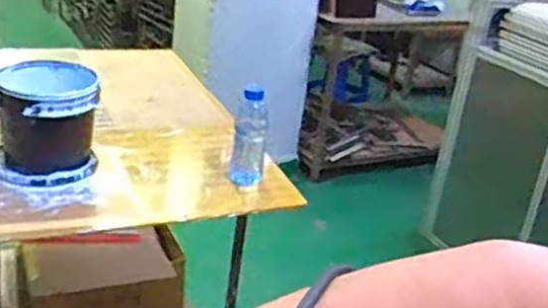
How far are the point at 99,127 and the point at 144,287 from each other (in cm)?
62.0

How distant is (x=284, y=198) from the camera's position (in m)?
1.400

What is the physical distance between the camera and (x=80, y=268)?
187.1 cm

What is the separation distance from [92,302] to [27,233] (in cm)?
79.4

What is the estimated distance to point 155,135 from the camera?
1567mm

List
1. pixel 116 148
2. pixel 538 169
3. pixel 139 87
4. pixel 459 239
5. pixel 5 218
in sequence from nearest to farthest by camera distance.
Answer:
1. pixel 5 218
2. pixel 116 148
3. pixel 139 87
4. pixel 538 169
5. pixel 459 239

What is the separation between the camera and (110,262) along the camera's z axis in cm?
192.0

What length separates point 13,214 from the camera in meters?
1.236

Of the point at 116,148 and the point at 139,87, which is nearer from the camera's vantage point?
the point at 116,148

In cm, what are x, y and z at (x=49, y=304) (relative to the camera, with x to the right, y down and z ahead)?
(-64.1, 43.0, 192.5)

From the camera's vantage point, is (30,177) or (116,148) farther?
(116,148)

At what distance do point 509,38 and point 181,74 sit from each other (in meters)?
1.090

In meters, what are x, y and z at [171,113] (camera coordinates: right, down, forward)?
(-0.280, -0.112, 1.829)

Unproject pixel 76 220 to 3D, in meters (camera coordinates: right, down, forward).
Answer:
(-0.374, 0.126, 1.273)

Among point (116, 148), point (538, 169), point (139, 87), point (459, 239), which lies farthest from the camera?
point (459, 239)

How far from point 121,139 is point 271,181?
379mm

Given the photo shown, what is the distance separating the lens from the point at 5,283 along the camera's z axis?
2.184 m

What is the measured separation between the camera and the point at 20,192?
129.5 cm

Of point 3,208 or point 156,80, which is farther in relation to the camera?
point 156,80

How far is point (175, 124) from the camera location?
181.5cm

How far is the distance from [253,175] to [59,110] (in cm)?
41.1

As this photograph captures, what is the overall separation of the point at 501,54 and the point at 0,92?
1.573 m

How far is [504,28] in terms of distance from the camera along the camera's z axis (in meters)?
2.227
